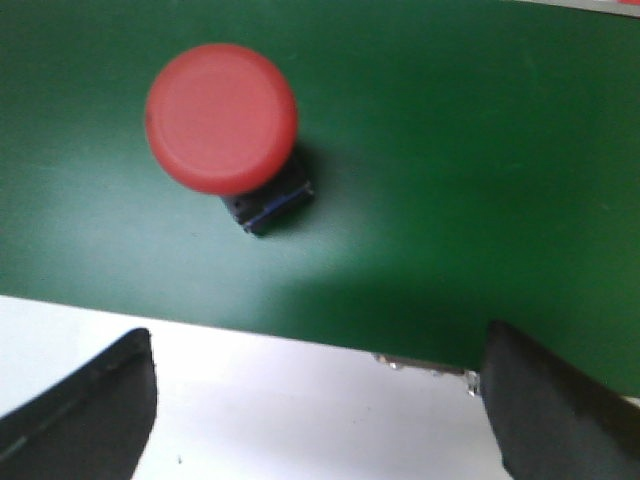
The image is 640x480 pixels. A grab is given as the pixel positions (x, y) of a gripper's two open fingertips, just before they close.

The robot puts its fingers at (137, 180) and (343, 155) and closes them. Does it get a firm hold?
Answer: Yes

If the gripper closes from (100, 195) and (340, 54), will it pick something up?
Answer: Yes

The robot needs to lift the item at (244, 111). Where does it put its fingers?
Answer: [[147, 199], [326, 102]]

